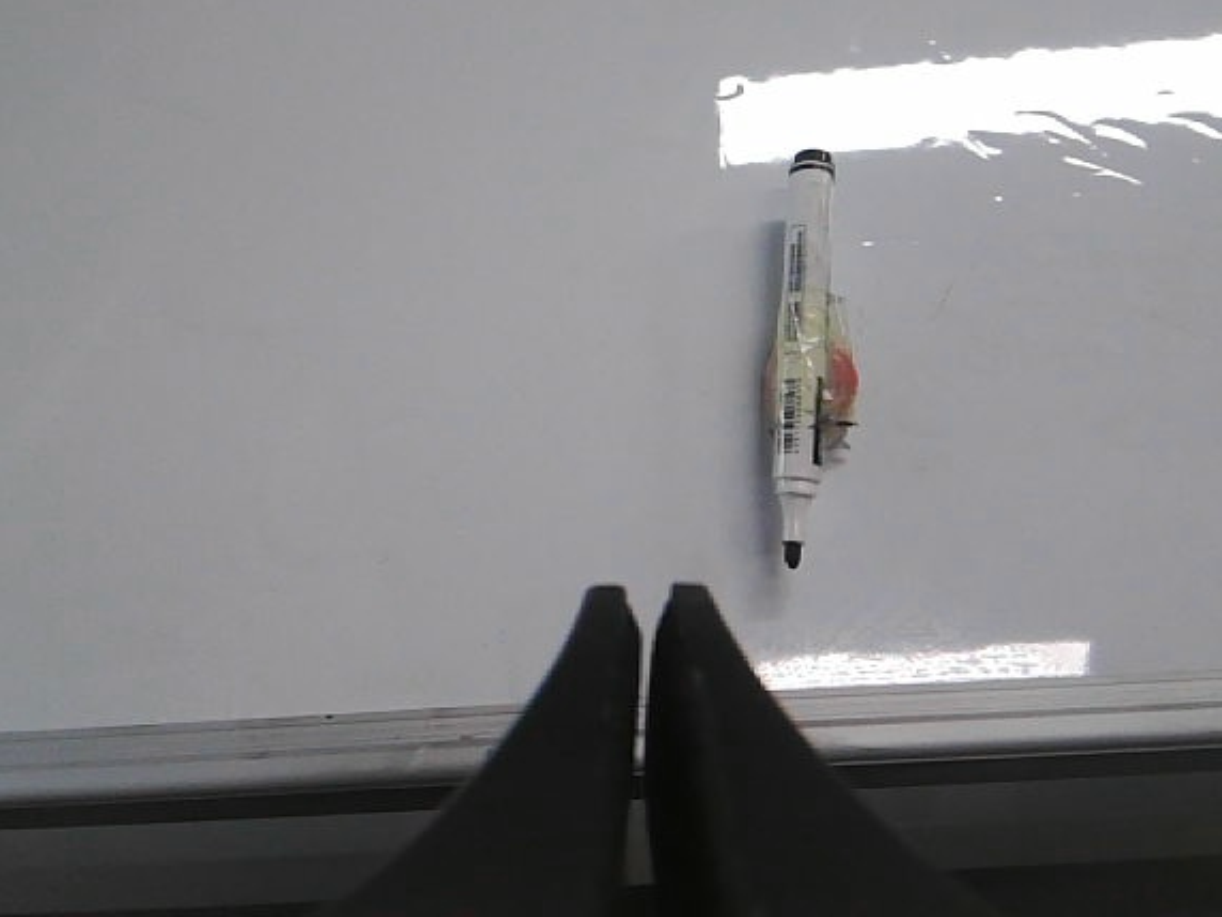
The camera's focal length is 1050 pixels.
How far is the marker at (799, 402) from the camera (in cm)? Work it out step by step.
Actual size ≈ 13.5 cm
Edges: (792, 567), (810, 151)
Size in pixels = √((810 − 792)² + (567 − 151)²) = 416 px
Depth = focal length × actual size ÷ size in pixels = 1050 × 13.5 ÷ 416 = 34.1 cm
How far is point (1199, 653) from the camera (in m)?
0.323
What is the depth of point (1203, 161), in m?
0.376
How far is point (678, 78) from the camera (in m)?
0.389
